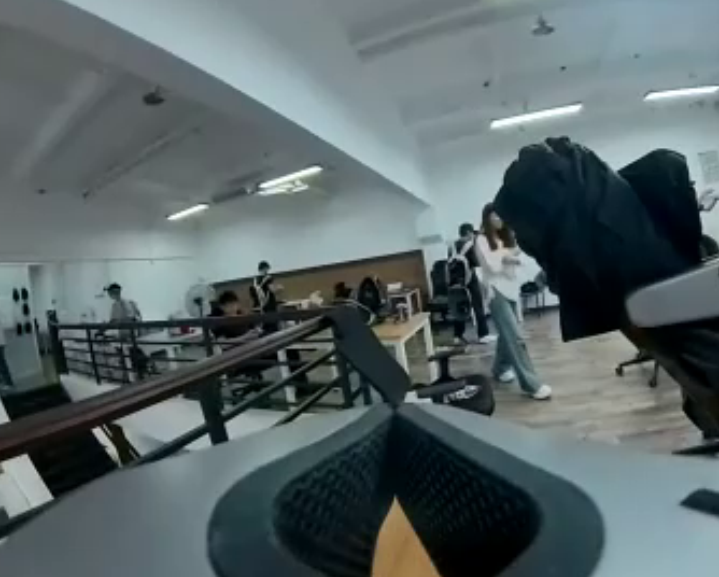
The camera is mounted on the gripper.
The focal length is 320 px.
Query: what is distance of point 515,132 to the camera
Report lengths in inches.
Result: 184
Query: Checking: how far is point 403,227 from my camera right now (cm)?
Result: 562
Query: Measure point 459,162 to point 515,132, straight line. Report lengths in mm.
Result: 1097
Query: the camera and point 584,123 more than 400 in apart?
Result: No
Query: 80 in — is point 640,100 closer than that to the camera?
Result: No
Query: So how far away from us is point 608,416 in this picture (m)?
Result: 1.85
